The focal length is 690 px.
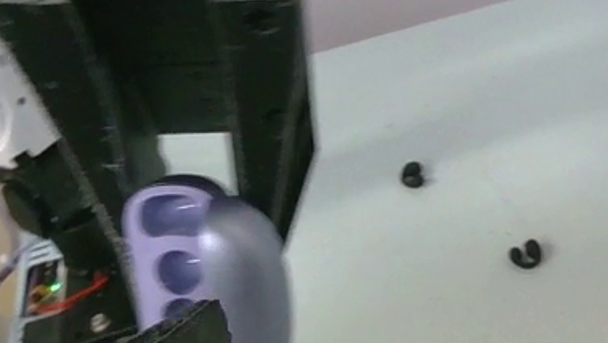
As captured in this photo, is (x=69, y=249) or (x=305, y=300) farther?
(x=69, y=249)

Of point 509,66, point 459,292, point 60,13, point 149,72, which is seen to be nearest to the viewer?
point 60,13

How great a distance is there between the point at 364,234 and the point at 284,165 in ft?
1.337

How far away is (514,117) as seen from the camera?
671 mm

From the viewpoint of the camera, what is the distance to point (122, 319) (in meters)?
0.593

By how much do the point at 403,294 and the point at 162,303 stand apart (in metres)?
0.375

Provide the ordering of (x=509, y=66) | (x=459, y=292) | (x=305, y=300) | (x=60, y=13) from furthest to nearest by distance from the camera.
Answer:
1. (x=509, y=66)
2. (x=305, y=300)
3. (x=459, y=292)
4. (x=60, y=13)

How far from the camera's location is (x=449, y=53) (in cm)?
77.8

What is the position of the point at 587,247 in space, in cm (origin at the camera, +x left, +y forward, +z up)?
(-23.0, 53.0, -6.1)

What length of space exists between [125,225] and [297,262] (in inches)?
16.22

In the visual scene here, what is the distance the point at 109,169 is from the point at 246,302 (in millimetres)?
59

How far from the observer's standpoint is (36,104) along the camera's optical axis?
0.536m

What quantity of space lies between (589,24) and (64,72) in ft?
2.305

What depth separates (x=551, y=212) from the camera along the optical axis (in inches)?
22.32

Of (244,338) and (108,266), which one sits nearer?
(244,338)

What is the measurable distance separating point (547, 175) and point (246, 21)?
48.5 cm

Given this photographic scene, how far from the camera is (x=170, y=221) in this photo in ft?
0.637

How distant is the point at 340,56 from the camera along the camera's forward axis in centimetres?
82.1

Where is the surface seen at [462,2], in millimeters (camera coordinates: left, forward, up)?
(-209, 901, 221)

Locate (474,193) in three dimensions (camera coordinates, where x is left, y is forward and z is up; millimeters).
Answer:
(-153, 607, -19)

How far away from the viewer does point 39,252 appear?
0.687 metres

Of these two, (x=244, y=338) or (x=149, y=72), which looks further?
(x=149, y=72)

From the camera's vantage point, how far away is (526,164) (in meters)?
0.618
